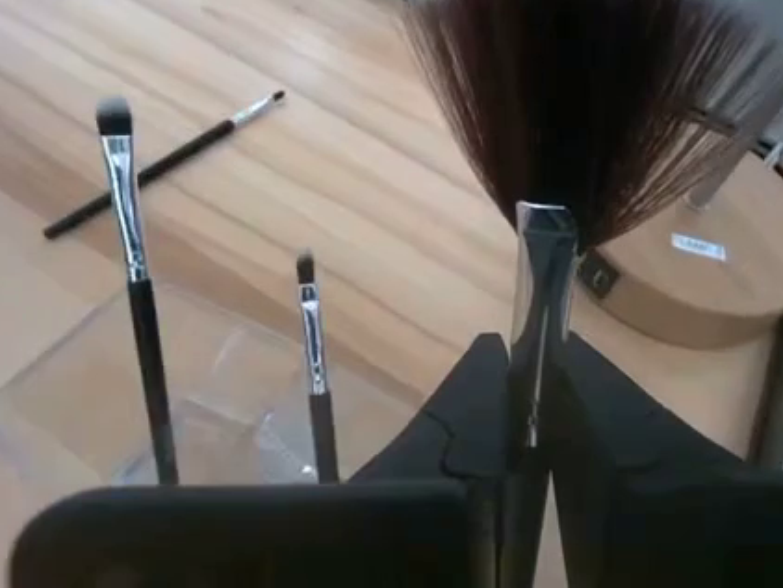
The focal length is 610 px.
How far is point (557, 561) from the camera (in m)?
0.228
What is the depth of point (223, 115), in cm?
33.2
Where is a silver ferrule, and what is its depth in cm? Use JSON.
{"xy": [548, 232], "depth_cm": 8.7}
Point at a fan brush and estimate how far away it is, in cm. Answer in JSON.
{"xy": [589, 41], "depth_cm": 8.5}
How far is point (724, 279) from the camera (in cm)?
28.8
